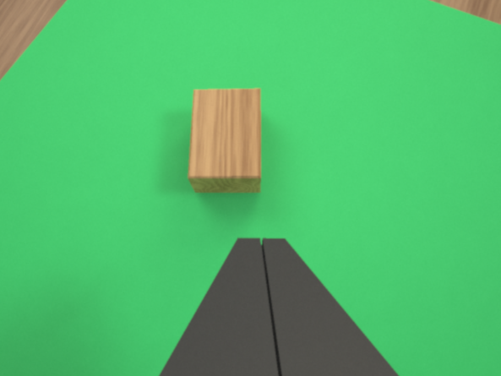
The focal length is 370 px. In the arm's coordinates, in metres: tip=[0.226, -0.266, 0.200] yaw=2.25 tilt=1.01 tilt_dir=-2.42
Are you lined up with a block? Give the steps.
Block: at (225, 141)
Going straight down, the gripper lands at: (259, 276)
Gap right in the image ≈ -0.019 m
Gap up in the image ≈ 0.076 m
Image right, in the arm's axes = (cos(yaw), sin(yaw)) = (cos(2.25), sin(2.25)) = (-0.628, 0.778)
Image up, in the arm's axes = (-sin(yaw), cos(yaw)) = (-0.778, -0.628)
Move = gap right × image right + gap up × image up = -0.019 × (-0.628, 0.778) + 0.076 × (-0.778, -0.628) = (-0.047, -0.063) m
Goal = tip + move = (0.226, -0.266) + (-0.047, -0.063) = (0.179, -0.329) m
Length of the move = √((-0.047)² + (-0.063)²) = 0.079 m
Lined up (within 0.02 m)? 0.079 ≥ 0.02, so no
